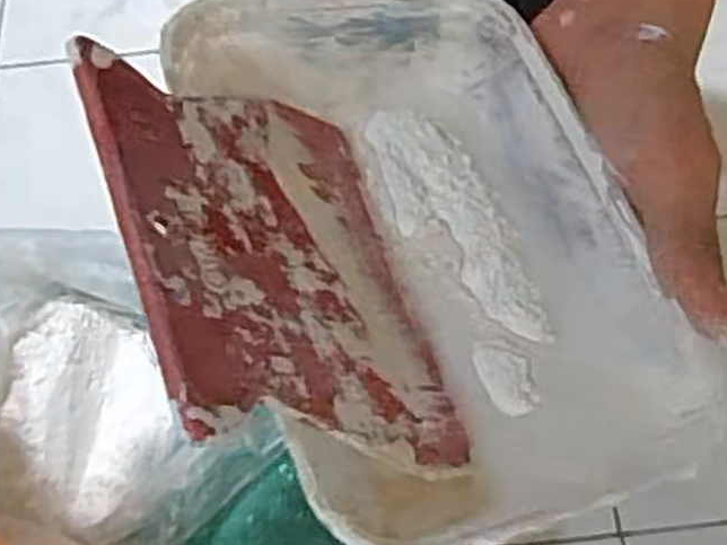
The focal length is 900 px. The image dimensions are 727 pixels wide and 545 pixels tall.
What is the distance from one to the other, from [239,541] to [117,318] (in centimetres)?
16.3

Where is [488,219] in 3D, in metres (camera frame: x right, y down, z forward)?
(0.039, -0.017, 0.282)

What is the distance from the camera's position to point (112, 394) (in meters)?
0.56

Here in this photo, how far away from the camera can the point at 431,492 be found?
245 millimetres

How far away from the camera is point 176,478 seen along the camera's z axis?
1.611ft

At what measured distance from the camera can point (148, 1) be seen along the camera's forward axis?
1084mm

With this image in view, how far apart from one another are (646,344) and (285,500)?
0.31 meters

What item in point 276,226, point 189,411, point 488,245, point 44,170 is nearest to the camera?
point 189,411

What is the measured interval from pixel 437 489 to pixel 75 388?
1.168 feet

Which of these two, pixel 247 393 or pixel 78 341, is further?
pixel 78 341

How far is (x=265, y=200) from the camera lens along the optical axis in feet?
0.79

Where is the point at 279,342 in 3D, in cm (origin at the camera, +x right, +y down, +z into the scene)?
(-1.9, 1.6, 21.1)

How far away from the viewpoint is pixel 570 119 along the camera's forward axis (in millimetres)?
276

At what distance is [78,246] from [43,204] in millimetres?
448

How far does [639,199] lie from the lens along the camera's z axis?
0.838 ft

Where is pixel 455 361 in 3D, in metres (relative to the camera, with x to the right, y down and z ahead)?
(0.027, 0.026, 0.264)

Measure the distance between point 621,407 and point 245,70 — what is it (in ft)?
0.50

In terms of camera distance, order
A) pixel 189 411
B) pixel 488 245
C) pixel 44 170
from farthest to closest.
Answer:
pixel 44 170, pixel 488 245, pixel 189 411

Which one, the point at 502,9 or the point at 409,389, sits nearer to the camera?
the point at 409,389

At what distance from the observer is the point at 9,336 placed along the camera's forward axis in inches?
21.20

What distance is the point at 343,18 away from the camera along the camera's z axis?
284 mm

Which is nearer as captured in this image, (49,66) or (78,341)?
(78,341)

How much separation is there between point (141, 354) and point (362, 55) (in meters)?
0.33
